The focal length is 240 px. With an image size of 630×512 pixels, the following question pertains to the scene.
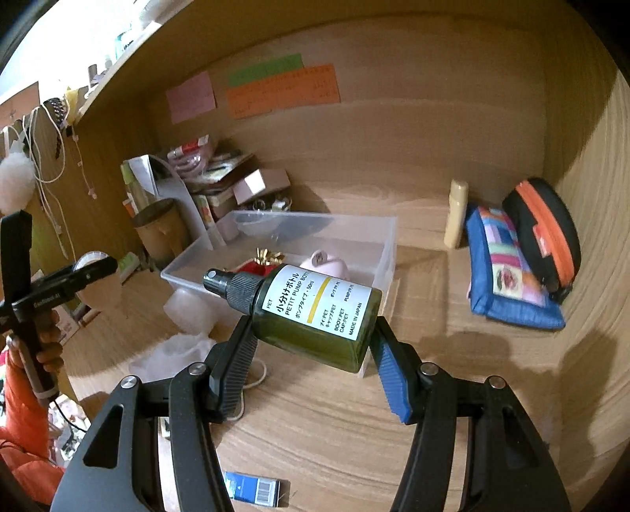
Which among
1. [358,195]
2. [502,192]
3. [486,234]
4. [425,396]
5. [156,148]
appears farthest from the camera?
[156,148]

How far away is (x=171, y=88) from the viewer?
357 millimetres

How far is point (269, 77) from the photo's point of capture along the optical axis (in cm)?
30.0

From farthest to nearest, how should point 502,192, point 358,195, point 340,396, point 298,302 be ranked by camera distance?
point 358,195 > point 502,192 > point 340,396 > point 298,302

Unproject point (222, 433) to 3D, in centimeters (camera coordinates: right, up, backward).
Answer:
(-8.2, -15.7, -17.3)

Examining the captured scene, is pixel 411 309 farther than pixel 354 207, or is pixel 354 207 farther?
pixel 354 207

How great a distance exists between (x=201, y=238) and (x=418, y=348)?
0.998 feet

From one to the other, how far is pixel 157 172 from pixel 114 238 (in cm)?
20.4

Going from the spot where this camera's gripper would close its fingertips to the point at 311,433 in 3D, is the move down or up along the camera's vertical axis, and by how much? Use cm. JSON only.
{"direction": "down", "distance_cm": 10.8}

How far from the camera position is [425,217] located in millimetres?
354

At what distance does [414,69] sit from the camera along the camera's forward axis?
0.727 feet

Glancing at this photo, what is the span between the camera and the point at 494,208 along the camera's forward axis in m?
0.27

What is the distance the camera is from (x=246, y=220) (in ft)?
1.19

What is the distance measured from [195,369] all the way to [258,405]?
0.521 feet

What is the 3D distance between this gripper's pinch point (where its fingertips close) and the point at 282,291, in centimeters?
4.0

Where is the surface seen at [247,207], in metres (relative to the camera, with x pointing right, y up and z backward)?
(-0.106, 0.092, -0.390)

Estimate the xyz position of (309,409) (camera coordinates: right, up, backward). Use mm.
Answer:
(-1, -130, -186)

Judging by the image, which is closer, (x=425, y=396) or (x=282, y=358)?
(x=425, y=396)

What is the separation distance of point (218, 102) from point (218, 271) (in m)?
0.40

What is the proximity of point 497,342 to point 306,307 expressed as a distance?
0.23 metres

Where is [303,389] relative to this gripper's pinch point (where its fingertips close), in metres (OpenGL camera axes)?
(-0.008, -0.081, -0.075)

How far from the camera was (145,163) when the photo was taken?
0.925ft

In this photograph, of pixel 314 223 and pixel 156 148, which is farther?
pixel 156 148

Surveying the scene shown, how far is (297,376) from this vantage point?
216mm

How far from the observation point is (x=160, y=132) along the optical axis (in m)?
0.45

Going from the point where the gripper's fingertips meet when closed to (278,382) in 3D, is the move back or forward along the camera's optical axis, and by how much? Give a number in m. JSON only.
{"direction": "forward", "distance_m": 0.084}

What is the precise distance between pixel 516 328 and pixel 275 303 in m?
0.27
